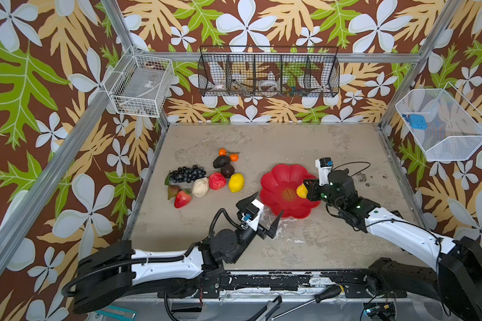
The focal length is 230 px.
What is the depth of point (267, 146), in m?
1.138
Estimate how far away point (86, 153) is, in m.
0.700
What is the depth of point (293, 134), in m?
1.186
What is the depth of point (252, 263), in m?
0.807
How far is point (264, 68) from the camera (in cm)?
96.8
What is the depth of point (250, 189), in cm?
98.2
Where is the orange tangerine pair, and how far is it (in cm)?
(234, 156), 105.8 cm
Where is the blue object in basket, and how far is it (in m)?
(416, 121), 0.874 m
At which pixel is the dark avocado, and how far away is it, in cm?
(219, 161), 101.2 cm
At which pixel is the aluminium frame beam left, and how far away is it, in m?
(78, 138), 0.624 m
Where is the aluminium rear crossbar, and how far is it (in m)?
(154, 56), 0.928 m
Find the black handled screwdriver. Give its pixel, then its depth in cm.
(330, 292), 72.6 cm
